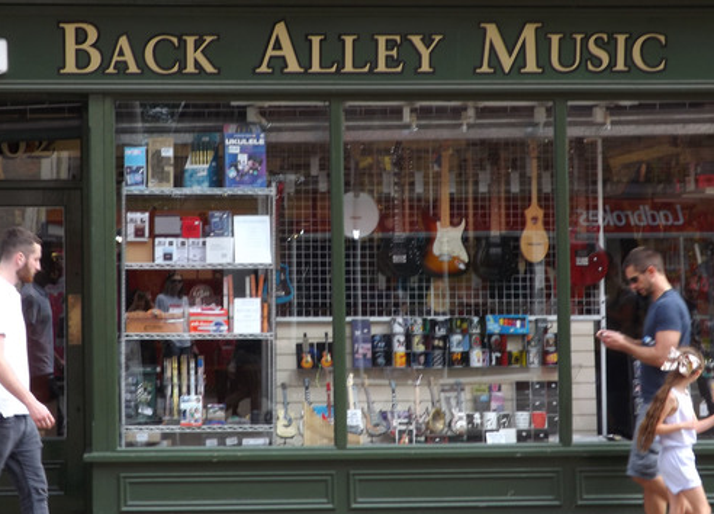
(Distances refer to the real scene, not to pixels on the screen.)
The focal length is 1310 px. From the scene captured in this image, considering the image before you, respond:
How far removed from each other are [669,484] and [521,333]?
5.13 feet

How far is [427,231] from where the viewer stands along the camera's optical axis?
345 inches

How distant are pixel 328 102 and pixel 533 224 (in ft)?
5.21

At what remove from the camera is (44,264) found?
30.4 feet

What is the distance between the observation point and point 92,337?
8.22m

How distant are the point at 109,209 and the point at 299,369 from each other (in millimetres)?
1606

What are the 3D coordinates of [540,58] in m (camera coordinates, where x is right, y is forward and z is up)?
(1.18, 8.48, 1.28)

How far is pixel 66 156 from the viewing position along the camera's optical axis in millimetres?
9158

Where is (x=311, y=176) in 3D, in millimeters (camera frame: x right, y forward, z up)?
(-299, 8595, 527)

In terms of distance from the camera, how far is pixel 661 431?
756cm

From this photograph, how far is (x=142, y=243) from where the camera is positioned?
27.8 ft

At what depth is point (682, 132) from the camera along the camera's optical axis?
8845 mm

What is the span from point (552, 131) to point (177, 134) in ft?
8.03

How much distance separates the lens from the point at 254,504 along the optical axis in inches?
324

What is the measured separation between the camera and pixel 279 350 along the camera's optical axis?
28.2 ft

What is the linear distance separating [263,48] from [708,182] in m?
3.16

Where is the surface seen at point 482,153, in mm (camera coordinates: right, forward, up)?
(832, 8740, 689)

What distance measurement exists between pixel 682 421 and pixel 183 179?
347 centimetres
